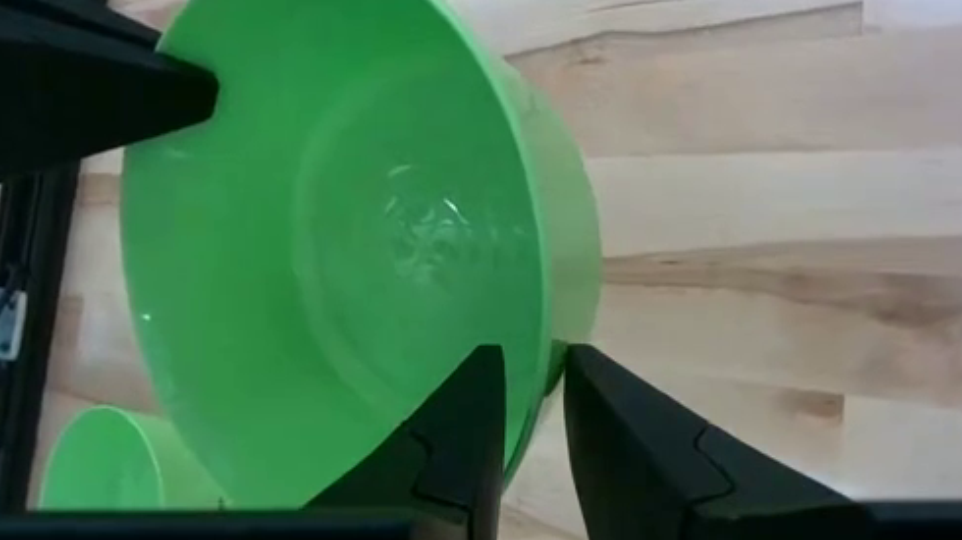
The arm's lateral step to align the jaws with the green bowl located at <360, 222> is 0.04 metres left.
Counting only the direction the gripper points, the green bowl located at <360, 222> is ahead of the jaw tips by 0.06 metres.
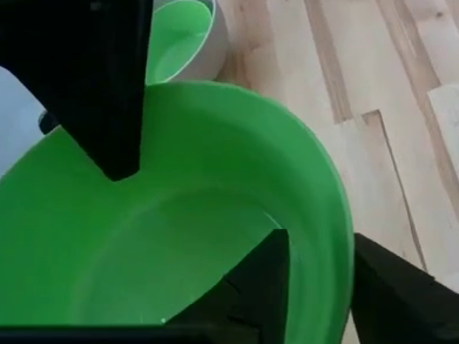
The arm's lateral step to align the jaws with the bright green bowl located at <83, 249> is 0.09 metres left.
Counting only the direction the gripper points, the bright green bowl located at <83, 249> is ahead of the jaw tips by 0.03 metres.
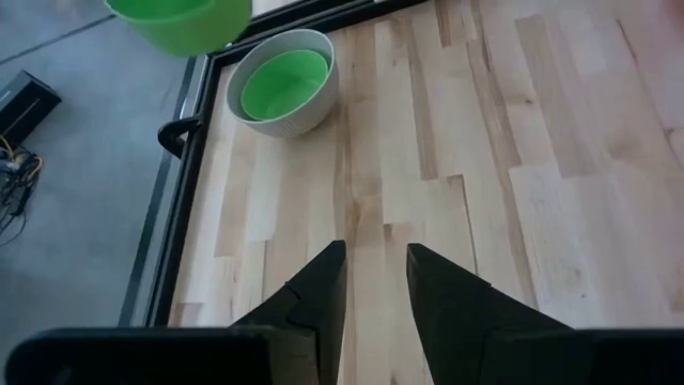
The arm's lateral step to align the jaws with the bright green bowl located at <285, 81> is 0.09 metres left.
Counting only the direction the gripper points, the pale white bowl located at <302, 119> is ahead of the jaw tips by 0.31 metres.
